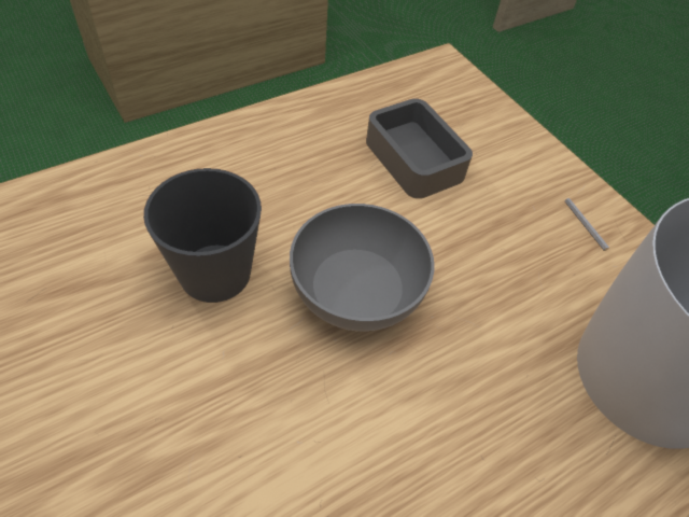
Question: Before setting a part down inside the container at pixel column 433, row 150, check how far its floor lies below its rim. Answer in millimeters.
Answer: 25mm

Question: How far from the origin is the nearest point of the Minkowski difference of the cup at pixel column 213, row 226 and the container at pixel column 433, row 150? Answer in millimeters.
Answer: 158mm

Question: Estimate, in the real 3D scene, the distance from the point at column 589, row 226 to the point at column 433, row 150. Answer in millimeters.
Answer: 165mm

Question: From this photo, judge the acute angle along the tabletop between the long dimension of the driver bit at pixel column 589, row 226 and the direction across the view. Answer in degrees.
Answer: 68°

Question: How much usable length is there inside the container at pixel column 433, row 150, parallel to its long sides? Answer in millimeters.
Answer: 84mm

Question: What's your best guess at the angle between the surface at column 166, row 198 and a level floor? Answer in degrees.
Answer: 81°

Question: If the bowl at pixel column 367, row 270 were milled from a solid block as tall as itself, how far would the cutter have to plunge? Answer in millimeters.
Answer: 38mm

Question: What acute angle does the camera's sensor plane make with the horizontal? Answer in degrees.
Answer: 37°

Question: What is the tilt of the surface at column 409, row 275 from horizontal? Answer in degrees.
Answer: 49°

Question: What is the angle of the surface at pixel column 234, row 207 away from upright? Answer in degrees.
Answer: 9°

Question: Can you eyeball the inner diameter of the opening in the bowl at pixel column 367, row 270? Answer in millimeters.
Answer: 106mm

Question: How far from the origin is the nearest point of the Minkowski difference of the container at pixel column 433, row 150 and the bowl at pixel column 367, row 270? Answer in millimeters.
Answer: 65mm

